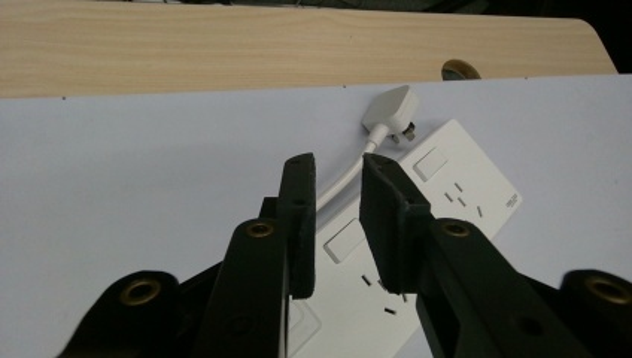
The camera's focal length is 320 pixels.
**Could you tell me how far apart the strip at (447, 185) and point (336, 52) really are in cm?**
16.1 cm

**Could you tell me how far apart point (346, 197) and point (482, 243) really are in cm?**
16.9 cm

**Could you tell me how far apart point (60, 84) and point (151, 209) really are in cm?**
12.2 cm

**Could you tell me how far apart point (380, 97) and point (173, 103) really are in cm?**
15.5 cm

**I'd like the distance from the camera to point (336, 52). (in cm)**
30.4 cm

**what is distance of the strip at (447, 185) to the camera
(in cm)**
23.5 cm

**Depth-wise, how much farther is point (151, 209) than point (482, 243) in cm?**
13.4 cm

